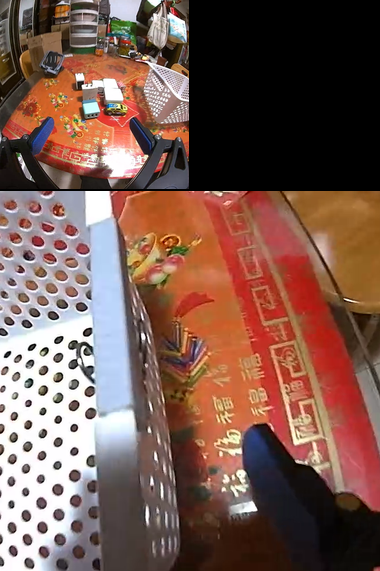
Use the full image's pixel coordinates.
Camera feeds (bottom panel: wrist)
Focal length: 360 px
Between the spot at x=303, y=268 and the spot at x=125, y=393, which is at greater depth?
The spot at x=303, y=268.

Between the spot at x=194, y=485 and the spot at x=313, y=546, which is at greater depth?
The spot at x=194, y=485.

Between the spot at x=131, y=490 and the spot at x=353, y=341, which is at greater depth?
The spot at x=353, y=341.

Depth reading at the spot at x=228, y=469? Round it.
21cm.

